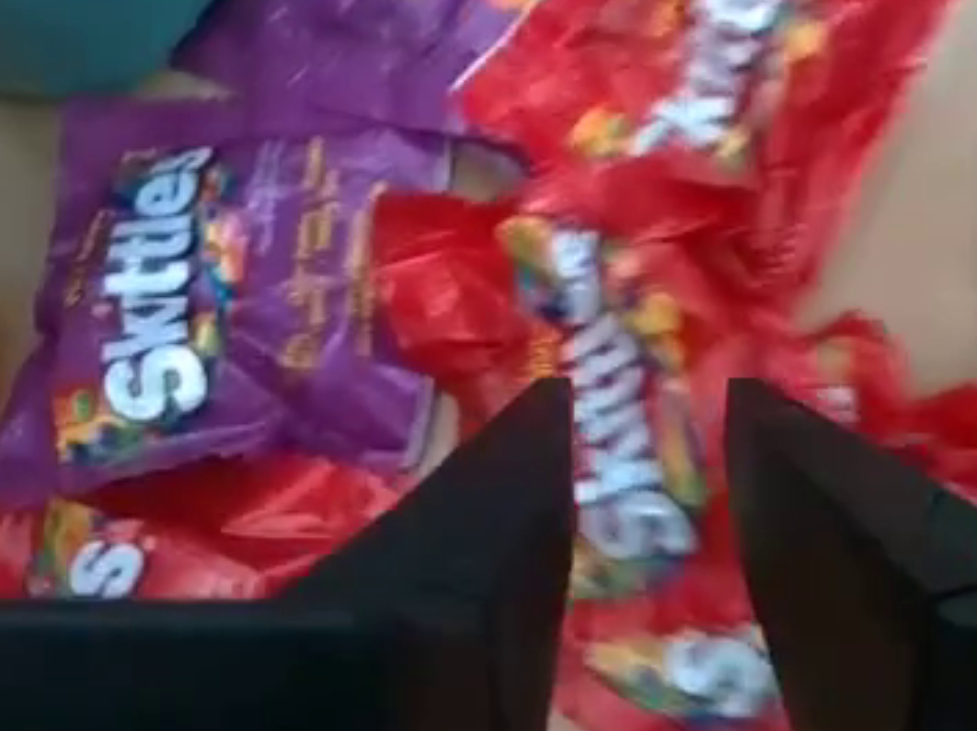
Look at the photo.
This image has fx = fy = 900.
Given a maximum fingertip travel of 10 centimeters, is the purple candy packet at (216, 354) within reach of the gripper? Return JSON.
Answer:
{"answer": true}
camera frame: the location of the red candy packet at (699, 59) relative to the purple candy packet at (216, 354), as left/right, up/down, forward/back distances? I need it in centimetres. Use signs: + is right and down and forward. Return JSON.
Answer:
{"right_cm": 7.8, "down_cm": -4.9, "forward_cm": 1.1}
